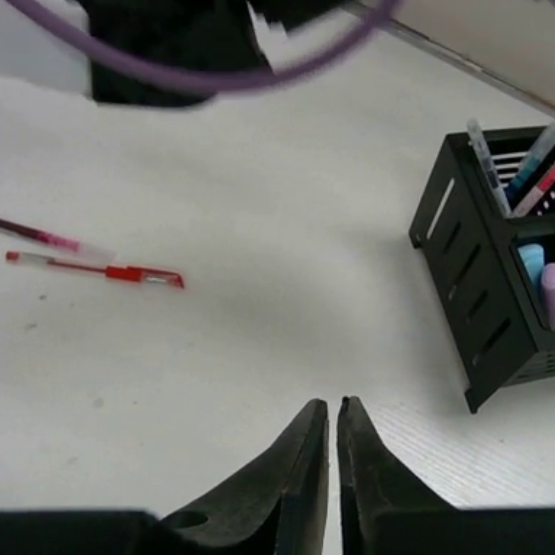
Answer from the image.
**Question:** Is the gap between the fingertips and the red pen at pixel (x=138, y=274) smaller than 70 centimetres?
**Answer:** Yes

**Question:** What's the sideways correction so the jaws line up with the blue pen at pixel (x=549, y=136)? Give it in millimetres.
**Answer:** 160 millimetres to the right to line up with the blue pen at pixel (x=549, y=136).

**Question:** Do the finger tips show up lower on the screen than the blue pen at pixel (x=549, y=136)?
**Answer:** Yes.

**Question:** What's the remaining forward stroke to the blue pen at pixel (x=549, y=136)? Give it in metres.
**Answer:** About 0.326 metres, forward only.

